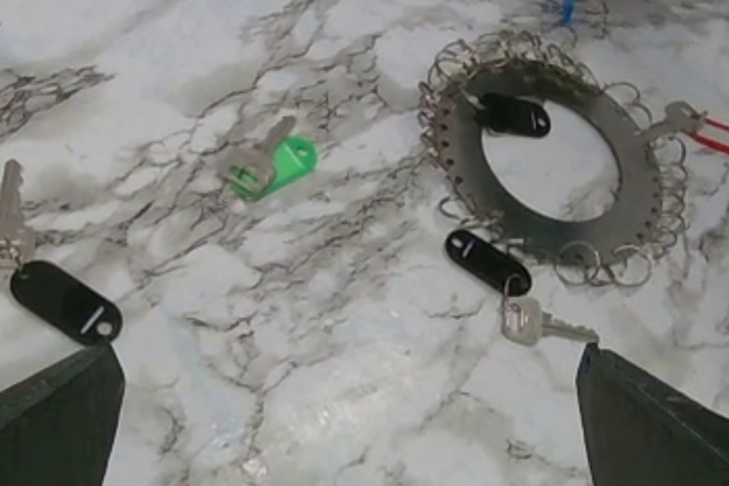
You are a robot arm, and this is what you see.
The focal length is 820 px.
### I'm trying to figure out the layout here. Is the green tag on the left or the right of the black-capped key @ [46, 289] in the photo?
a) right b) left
a

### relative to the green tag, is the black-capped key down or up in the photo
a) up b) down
b

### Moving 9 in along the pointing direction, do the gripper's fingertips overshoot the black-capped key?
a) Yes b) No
a

